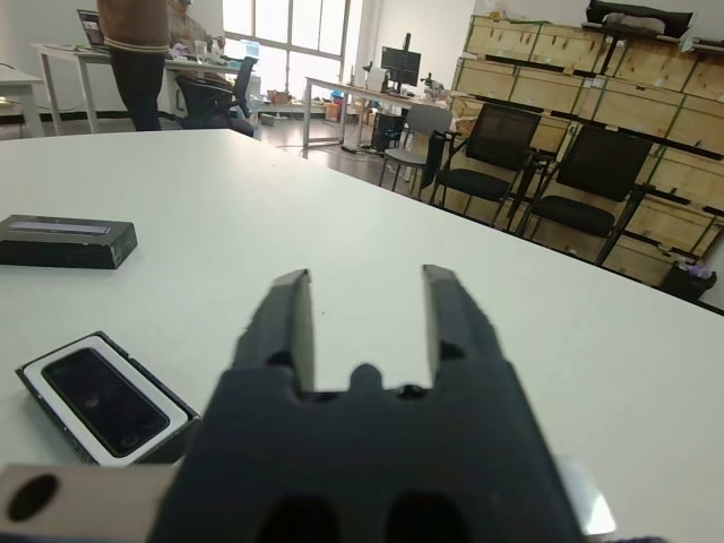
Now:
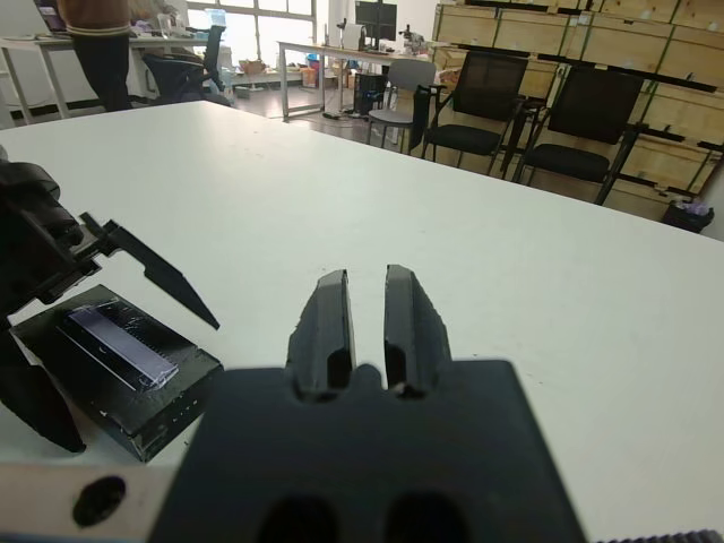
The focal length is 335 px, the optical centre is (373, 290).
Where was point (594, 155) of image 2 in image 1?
[600, 210]
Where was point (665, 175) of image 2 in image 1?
[670, 236]
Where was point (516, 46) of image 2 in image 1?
[531, 102]
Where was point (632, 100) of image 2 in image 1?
[640, 161]
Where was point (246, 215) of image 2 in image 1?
[252, 247]
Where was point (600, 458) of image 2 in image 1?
out of view
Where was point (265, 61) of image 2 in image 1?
[291, 93]
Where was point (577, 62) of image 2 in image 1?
[588, 122]
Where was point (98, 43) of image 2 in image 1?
[135, 58]
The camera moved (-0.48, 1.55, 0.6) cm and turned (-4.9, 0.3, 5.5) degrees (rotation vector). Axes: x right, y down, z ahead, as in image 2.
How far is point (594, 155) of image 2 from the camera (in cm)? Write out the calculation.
Same point in image 1: (600, 210)
Lens distortion: small
Corrected for the turn = (600, 210) rotated by (4.9, -0.3, -5.5) degrees = (593, 157)
Parallax in y = 157 - 155 = 2 px, too small to triangulate
Depth ≈ 200.6 cm
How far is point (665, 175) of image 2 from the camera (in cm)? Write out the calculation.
Same point in image 1: (670, 236)
Lens distortion: small
Corrected for the turn = (670, 236) rotated by (4.9, -0.3, -5.5) degrees = (665, 178)
Parallax in y = 178 - 175 = 3 px, too small to triangulate
Depth ≈ 203.5 cm
